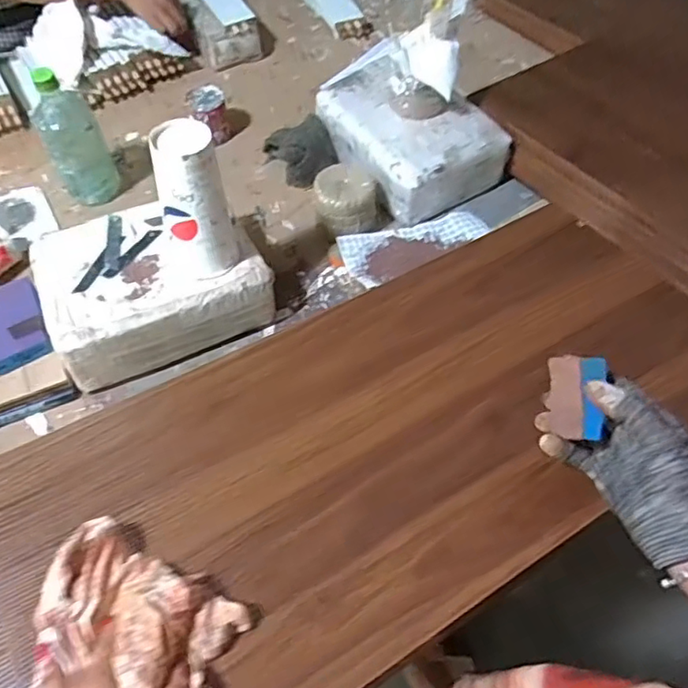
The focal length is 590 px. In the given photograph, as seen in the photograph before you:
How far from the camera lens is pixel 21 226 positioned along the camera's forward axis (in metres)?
0.93

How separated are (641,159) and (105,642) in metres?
0.96

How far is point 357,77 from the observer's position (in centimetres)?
99.8

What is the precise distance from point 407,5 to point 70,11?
0.73 m

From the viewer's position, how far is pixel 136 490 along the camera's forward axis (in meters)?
0.52

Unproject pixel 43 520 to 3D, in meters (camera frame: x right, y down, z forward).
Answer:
(-0.260, 0.153, 0.508)

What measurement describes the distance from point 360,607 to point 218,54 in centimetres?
106.6

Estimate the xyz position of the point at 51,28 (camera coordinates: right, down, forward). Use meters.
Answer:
(-0.520, -0.561, 1.043)

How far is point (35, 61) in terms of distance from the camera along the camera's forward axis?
1.08 metres

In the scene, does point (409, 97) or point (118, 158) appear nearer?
point (409, 97)

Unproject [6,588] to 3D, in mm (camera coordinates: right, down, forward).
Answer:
(-272, 197, 473)

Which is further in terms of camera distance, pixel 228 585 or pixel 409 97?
pixel 409 97

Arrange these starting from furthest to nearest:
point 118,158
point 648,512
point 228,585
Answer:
point 118,158, point 228,585, point 648,512

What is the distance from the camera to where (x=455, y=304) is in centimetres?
66.4

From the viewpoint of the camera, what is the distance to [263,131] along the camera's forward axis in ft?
3.48

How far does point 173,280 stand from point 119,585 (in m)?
0.38

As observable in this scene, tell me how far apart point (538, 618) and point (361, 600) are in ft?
2.54

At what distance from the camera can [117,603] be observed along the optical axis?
44.3cm

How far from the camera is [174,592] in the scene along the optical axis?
1.379 feet

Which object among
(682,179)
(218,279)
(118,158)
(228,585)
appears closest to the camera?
(228,585)

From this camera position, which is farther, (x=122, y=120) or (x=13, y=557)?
(x=122, y=120)

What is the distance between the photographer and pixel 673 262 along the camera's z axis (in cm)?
81.8

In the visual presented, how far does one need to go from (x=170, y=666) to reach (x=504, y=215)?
87.7 centimetres
